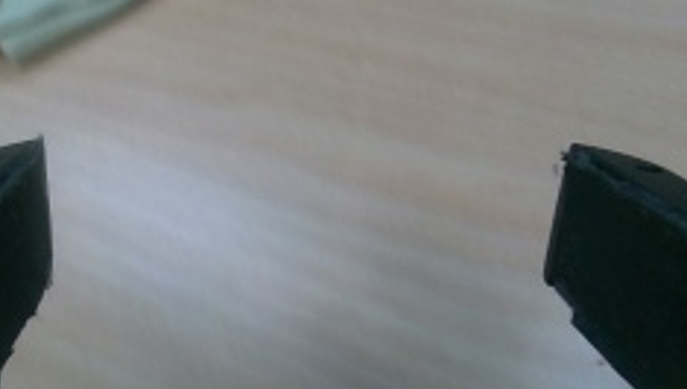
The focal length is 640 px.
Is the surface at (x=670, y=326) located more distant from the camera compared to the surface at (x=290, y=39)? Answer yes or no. No
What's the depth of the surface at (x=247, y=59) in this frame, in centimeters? 20.1
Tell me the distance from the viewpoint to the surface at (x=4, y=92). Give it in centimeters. 19.1
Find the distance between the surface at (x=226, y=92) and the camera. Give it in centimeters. 19.4
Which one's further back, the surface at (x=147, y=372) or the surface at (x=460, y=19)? surface at (x=460, y=19)
